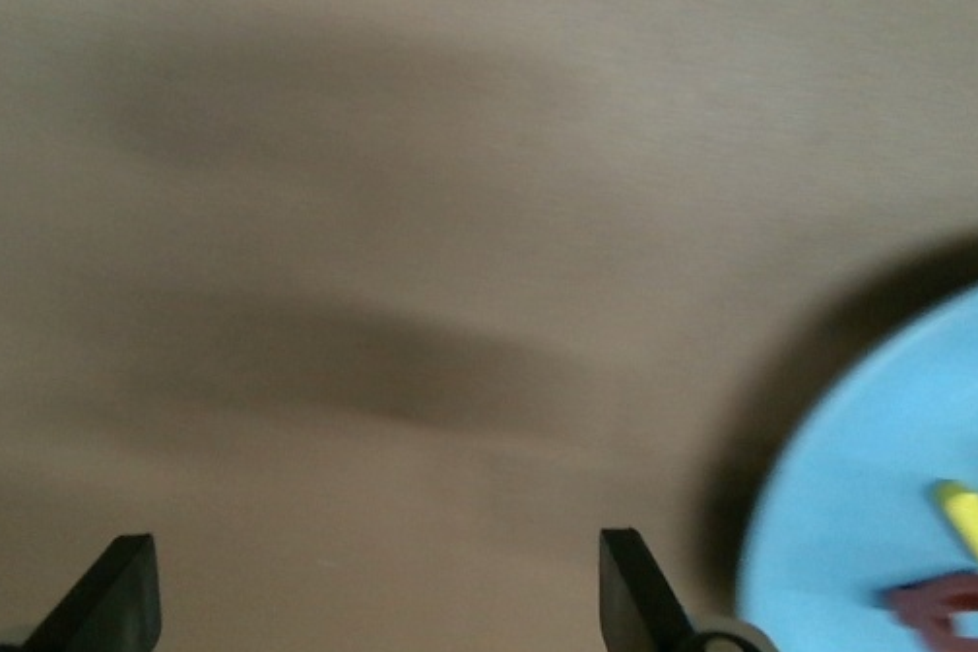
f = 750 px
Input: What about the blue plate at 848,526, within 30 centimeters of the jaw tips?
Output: Yes
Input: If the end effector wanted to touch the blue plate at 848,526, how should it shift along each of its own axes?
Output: Right 13.6 centimeters / down 2.4 centimeters / forward 5.4 centimeters
